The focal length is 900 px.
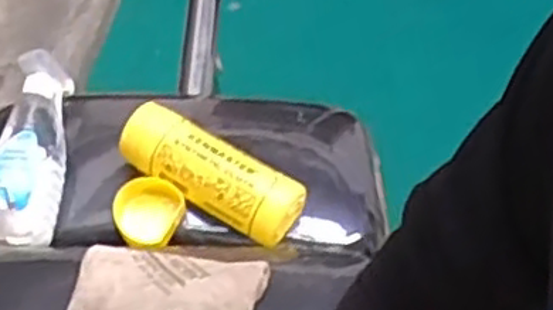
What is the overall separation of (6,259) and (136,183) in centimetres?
13.9

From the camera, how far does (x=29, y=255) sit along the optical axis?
0.812m

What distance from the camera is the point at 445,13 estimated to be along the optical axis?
2.147 meters

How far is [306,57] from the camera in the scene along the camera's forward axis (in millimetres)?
2045

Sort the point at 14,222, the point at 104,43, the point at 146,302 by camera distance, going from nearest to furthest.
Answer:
the point at 146,302 < the point at 14,222 < the point at 104,43

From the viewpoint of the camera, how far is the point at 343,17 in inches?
80.45

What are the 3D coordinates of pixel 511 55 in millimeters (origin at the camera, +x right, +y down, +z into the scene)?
(567, -240, 2224)

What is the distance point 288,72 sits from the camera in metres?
2.054

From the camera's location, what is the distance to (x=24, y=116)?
0.891m

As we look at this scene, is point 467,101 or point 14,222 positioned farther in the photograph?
point 467,101

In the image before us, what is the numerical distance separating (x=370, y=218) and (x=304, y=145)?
0.175 meters

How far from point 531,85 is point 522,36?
205.6cm

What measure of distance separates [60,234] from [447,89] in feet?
4.817

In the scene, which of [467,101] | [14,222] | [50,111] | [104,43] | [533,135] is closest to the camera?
[533,135]

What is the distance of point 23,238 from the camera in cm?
83.1

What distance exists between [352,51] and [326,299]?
52.79 inches

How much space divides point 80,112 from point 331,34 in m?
1.133

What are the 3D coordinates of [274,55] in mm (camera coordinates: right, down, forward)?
(-5, -225, 2048)

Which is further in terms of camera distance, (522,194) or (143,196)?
(143,196)

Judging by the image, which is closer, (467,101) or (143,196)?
(143,196)

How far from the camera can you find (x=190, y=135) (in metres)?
0.839

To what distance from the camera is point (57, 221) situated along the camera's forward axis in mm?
855

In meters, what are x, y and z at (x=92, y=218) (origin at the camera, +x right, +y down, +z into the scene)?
(-0.193, 0.067, 0.932)
